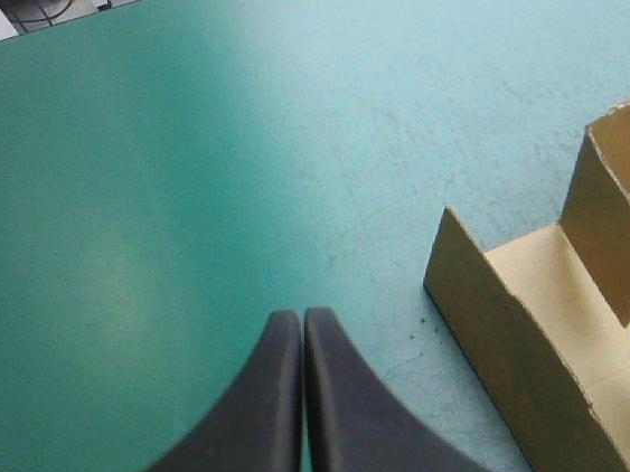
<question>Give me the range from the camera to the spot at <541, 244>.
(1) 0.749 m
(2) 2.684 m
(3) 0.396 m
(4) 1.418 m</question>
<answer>3</answer>
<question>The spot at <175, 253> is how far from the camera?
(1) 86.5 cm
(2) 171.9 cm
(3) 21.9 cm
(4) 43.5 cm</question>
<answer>4</answer>
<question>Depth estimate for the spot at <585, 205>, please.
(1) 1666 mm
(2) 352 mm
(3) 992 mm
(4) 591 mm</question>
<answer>2</answer>
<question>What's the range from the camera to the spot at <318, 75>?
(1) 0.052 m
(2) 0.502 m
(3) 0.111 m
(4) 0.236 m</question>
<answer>2</answer>
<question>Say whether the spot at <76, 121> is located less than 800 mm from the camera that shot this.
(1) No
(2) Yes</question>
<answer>2</answer>
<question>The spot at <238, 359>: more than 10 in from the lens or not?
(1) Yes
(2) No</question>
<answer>1</answer>
